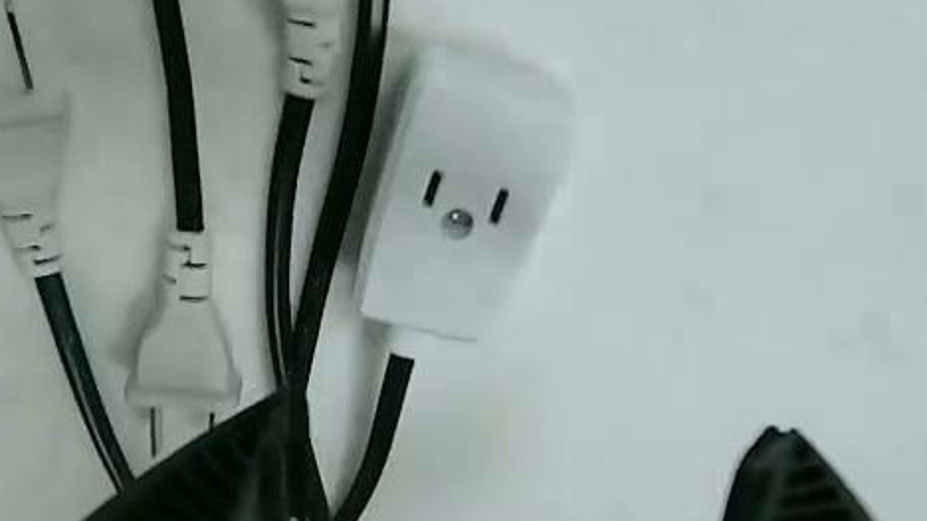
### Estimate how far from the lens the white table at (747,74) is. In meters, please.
0.165 m

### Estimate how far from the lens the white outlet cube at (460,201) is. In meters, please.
0.163 m

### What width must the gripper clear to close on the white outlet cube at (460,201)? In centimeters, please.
3.1 cm

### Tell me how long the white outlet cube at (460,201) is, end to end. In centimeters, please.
5.5 cm

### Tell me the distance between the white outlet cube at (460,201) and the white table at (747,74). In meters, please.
0.057 m

